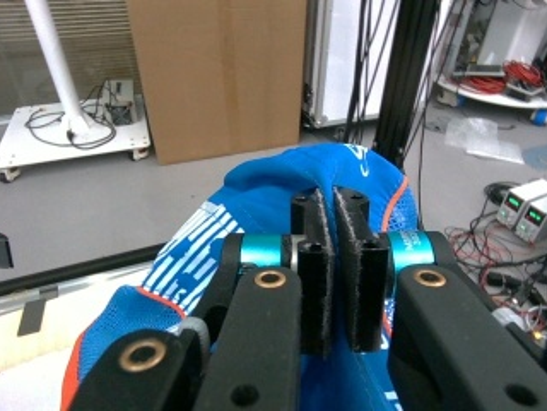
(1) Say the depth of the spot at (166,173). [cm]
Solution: The spot at (166,173) sits about 179.4 cm away.
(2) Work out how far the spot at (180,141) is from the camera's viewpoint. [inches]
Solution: Roughly 70.7 in.
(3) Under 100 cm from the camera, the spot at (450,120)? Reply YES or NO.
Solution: NO.
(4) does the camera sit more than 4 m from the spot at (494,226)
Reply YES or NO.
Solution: NO.
